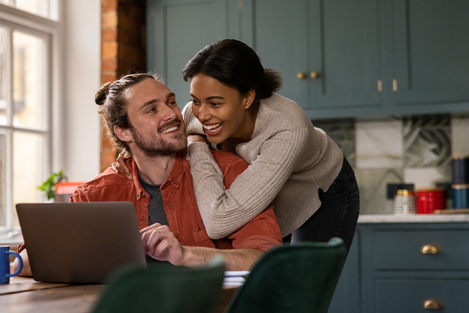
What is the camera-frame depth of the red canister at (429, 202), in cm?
367.2
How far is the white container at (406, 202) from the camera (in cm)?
370.3
